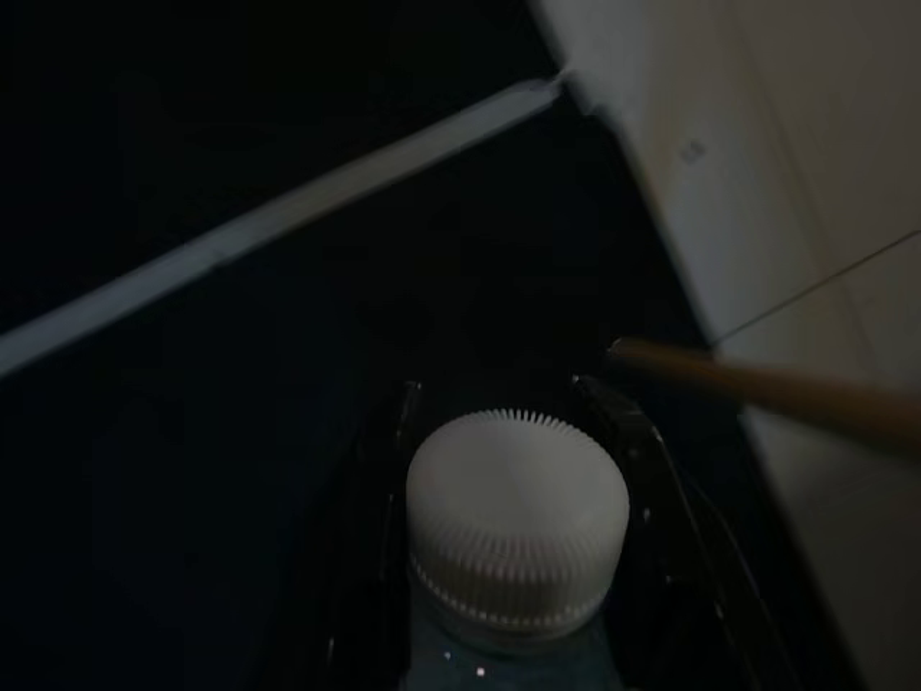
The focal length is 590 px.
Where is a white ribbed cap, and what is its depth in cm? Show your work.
Pixel: (520, 504)
Edge pixels: (407, 500), (622, 543)
Size in pixels = √((622 − 407)² + (543 − 500)²) = 219 px
Real size ≈ 2.5 cm
Depth = focal length × real size ÷ size in pixels = 590 × 2.5 ÷ 219 = 6.7 cm
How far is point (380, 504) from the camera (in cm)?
6.8
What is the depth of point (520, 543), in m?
0.064
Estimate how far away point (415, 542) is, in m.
0.070
